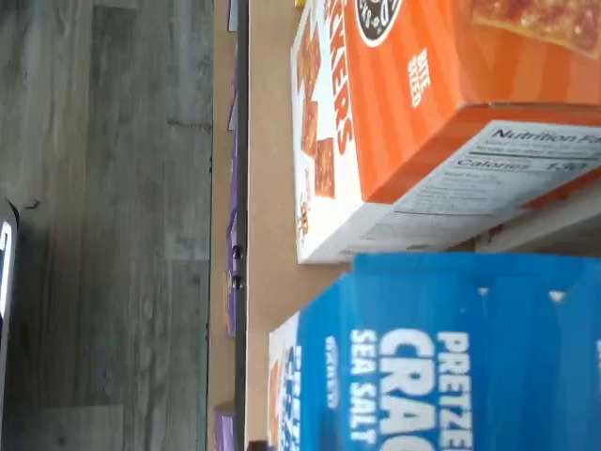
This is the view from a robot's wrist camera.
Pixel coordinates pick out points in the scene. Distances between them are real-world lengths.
(1) What is the distance between pixel x=168, y=73 and pixel x=269, y=272, measured point to point? Roughly is fine. Tell me briefly.
Solution: Just about 90 cm.
(2) Pixel x=394, y=225 — depth? Roughly is fine. Tell me briefly.
Solution: Estimated at 24 cm.
(3) Please estimate how far pixel x=199, y=209 lies from pixel x=394, y=225. Roughly is fine. Tell me briefly.
Solution: 87 cm
(4) How much farther into the scene does pixel x=199, y=209 lie than pixel x=278, y=223? Roughly is fine. Tell me briefly.
Solution: By about 74 cm.
(5) How far off is pixel x=511, y=58 from whoever took this picture? Roughly is fine. Answer in a sentence.
Solution: The camera is 14 cm from pixel x=511, y=58.
(6) In this picture, how far from the camera is pixel x=269, y=272? Roughly is fine. Tell me briefly.
Solution: Close to 33 cm.
(7) So is pixel x=287, y=89 further from the camera than 20 cm, would you say?
Solution: yes
(8) Find the depth of pixel x=168, y=73. Roughly is fine. Tell me briefly.
Solution: Roughly 113 cm.
